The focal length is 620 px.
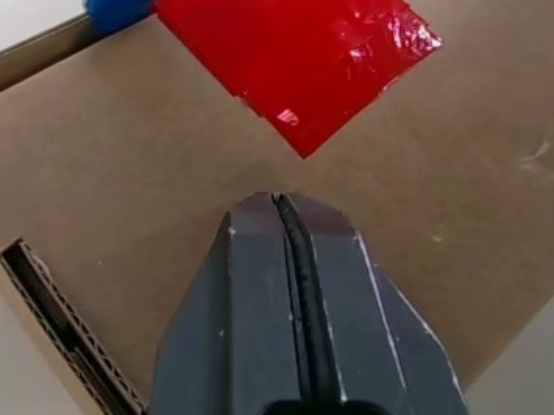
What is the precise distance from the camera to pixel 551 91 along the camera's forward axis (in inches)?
5.31

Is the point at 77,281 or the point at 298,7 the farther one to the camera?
the point at 298,7

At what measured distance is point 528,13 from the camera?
0.145 metres

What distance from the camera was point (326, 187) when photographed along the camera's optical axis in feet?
0.375

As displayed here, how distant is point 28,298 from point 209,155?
0.130 ft

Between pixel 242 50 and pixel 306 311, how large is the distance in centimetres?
7.3

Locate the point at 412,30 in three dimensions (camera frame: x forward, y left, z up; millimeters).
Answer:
(136, -30, 39)

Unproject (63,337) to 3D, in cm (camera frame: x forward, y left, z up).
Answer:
(9.5, 3.3, -2.0)

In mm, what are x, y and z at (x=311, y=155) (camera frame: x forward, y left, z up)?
(117, -6, 10)

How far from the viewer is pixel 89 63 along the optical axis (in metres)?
0.116

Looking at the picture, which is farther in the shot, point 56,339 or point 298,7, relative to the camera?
point 298,7

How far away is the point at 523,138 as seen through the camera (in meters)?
0.127

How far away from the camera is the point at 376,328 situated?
66 mm

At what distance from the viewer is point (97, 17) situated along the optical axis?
11.8cm

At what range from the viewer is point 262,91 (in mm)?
121

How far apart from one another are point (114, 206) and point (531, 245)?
0.075m

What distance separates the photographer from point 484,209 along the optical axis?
0.386 feet

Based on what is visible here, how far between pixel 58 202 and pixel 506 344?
0.259ft
